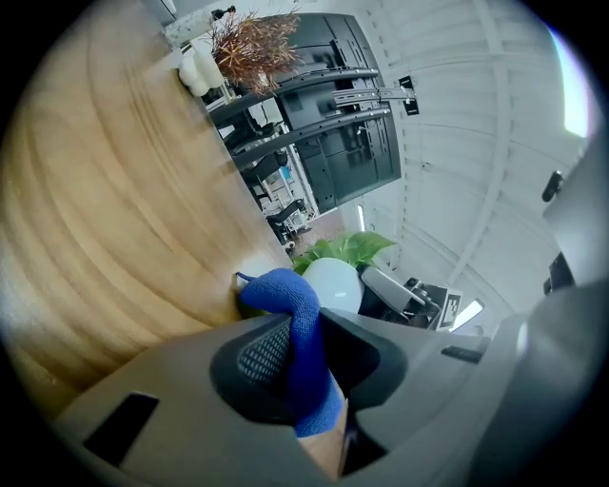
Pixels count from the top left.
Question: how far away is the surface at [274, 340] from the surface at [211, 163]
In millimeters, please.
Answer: 280 mm

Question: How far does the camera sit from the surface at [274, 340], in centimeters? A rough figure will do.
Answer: 8 cm

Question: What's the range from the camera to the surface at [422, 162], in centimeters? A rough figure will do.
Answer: 169 cm

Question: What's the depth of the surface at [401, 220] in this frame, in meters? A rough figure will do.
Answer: 2.85 m

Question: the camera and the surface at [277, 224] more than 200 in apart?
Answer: no

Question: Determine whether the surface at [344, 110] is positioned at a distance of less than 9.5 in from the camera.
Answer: no

